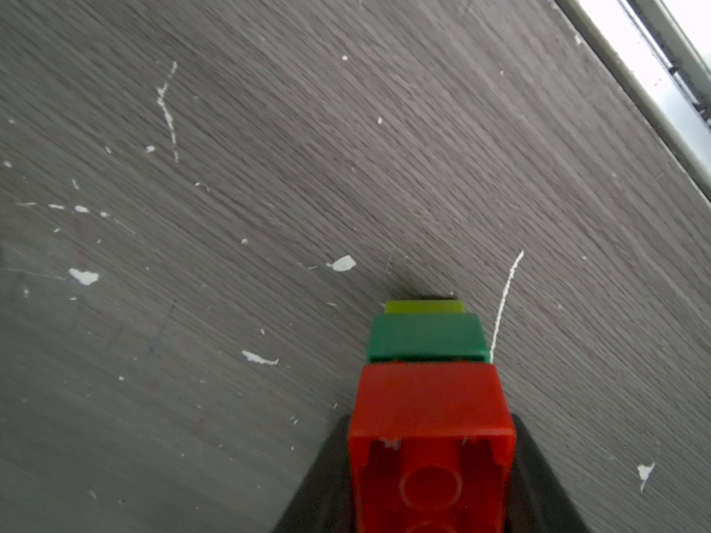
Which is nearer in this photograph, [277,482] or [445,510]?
[445,510]

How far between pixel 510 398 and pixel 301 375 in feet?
0.32

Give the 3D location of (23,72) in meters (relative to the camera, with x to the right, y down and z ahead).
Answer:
(-0.109, -0.062, 0.140)

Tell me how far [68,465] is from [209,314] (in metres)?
0.12

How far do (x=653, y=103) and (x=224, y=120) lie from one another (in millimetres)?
150

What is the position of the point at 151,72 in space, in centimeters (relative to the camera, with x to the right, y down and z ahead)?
(-6.7, -6.2, 13.3)

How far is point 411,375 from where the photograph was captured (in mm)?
86

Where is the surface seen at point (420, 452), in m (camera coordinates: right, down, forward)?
(0.013, 0.033, 0.072)

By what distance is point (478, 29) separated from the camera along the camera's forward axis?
10.8cm

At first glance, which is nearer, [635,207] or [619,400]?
[635,207]

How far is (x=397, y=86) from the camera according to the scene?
0.12 metres

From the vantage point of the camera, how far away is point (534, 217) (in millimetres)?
130

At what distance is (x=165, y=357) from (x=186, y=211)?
69mm

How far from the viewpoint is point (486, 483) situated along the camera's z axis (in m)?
0.07

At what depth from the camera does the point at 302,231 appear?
0.15m

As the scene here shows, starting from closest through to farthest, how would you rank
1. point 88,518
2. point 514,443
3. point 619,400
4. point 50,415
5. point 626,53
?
point 514,443 → point 626,53 → point 619,400 → point 50,415 → point 88,518

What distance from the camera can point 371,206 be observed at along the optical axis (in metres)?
0.14

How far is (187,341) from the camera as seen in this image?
0.18 m

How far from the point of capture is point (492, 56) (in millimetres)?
111

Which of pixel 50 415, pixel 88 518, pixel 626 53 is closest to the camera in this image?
pixel 626 53

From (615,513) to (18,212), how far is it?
307 mm

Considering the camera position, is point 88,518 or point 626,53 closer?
point 626,53

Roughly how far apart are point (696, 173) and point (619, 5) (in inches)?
2.56
